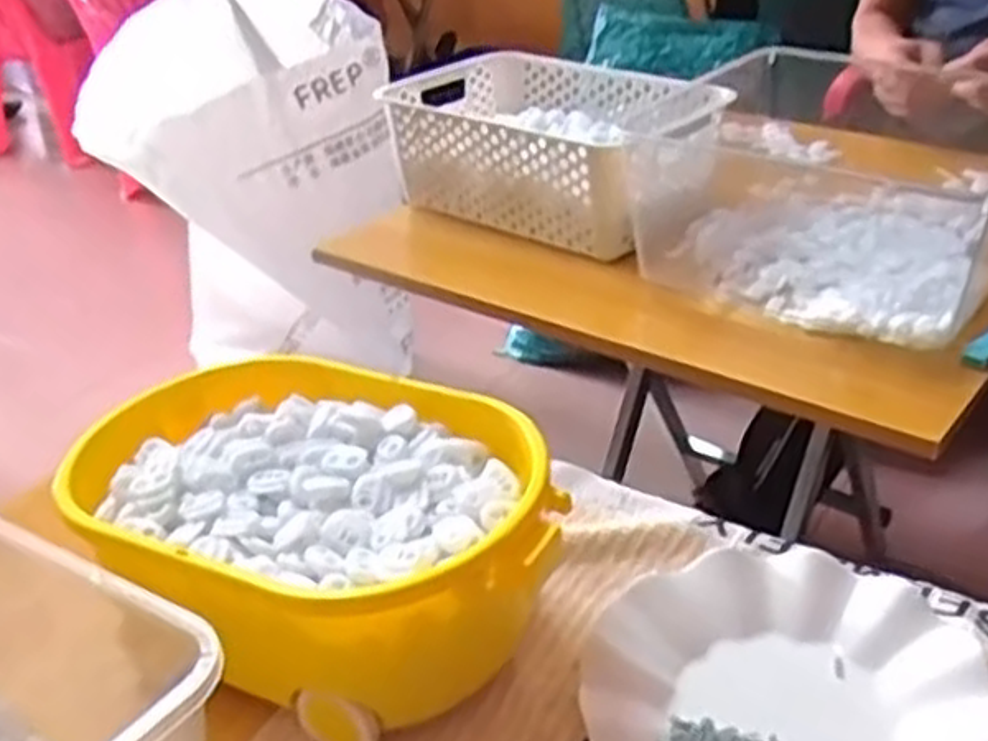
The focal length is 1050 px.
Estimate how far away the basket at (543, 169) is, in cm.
102.9
